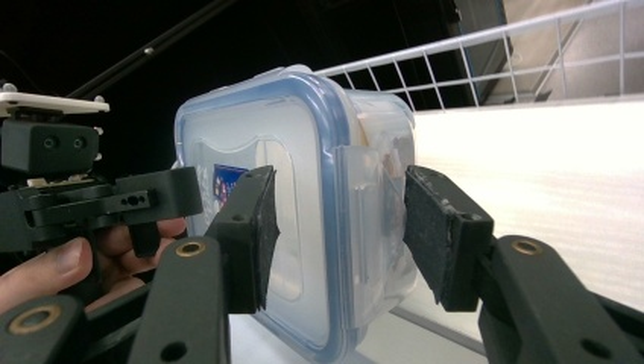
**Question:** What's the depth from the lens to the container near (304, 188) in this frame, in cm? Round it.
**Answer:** Around 10 centimetres.

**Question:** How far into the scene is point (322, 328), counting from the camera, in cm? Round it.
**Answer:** Close to 11 centimetres.

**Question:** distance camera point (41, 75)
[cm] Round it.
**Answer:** About 95 centimetres from the camera.

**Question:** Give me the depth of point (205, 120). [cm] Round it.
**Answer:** 16 centimetres.

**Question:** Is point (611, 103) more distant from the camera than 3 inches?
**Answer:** yes

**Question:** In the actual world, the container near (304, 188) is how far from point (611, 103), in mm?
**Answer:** Around 196 millimetres.

